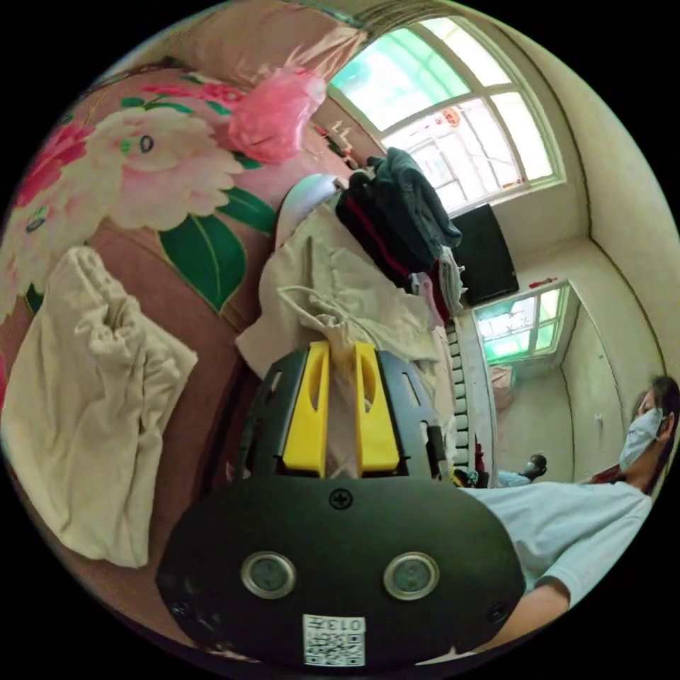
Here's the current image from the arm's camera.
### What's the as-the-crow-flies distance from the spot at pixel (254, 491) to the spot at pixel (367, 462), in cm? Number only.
3.8

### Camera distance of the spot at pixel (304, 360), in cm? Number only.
10.4

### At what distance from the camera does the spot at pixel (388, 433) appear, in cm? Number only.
7.1

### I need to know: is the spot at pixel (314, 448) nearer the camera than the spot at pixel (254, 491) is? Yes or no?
no

